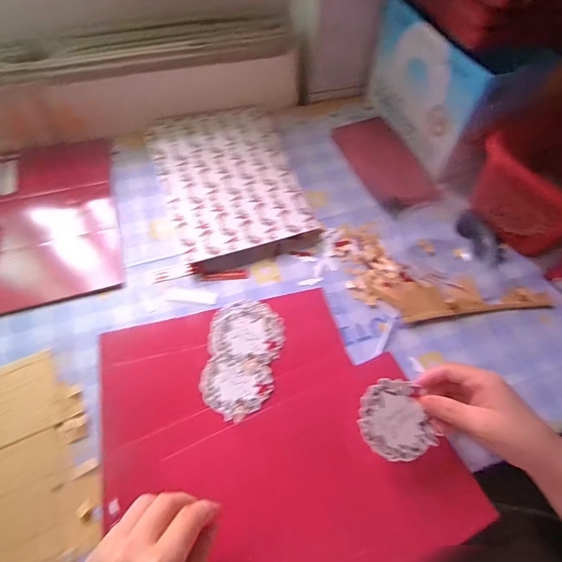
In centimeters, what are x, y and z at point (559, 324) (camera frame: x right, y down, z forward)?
(32.2, 5.1, 43.4)

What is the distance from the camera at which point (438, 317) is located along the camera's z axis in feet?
1.429

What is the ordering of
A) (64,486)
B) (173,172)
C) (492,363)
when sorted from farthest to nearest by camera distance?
(173,172) → (492,363) → (64,486)

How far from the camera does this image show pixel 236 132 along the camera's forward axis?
1.889 ft

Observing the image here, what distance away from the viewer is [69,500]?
1.102ft

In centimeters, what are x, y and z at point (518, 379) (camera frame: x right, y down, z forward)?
(26.0, 10.8, 41.0)

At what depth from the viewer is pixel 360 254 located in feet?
1.581

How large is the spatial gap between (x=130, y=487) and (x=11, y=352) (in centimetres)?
19.5

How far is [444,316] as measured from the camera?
0.436m

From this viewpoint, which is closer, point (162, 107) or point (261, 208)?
point (261, 208)

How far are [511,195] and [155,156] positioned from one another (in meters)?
0.480

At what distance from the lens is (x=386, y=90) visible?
599mm

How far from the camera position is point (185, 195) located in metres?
0.511

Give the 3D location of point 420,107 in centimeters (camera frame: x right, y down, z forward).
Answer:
(20.1, -25.0, 54.1)

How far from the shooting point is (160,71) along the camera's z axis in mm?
579

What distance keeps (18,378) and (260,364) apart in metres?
0.246

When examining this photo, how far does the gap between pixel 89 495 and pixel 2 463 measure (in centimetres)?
8.5

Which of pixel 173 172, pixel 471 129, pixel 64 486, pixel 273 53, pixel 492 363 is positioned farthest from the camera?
pixel 273 53

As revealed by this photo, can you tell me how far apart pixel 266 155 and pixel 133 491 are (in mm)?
448

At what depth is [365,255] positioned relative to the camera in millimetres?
480

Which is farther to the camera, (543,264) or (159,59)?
(159,59)

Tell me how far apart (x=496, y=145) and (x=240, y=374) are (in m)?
0.397

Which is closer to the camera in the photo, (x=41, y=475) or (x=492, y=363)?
(x=41, y=475)
